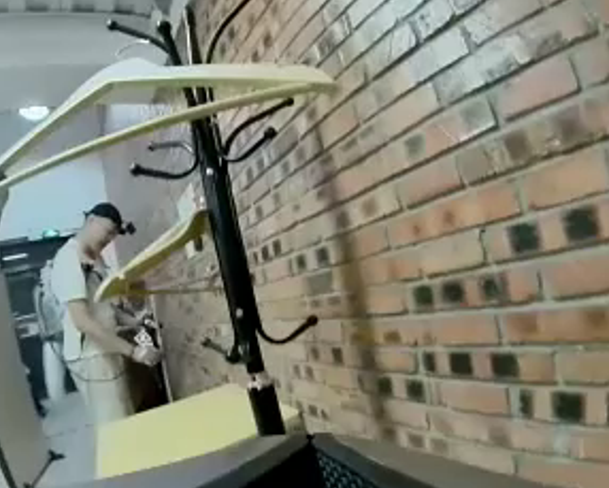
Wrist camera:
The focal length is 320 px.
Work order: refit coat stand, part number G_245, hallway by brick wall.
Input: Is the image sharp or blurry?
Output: Blurry
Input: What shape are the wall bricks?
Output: The wall bricks are rectangular.
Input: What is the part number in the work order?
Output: The part number is G_245.
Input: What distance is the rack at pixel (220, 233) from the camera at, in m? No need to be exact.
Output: 0.5 m
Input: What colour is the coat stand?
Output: The coat stand is black.
